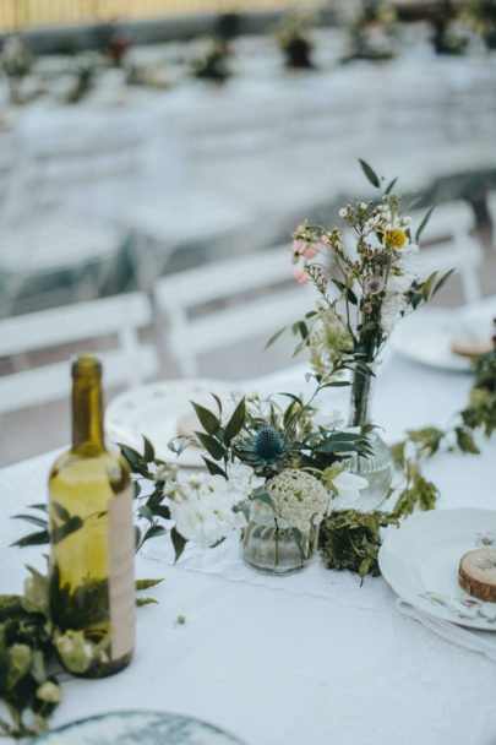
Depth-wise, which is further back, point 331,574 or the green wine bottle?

Point 331,574.

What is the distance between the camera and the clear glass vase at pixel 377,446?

I'd say 1.48 m.

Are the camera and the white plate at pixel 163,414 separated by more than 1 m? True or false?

True

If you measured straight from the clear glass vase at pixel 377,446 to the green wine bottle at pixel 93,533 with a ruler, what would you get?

Estimated: 0.41 m.

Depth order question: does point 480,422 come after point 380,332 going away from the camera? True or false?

True

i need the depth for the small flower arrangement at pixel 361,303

Maybe 1.42 m.

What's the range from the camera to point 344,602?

It's about 1.34 m away.

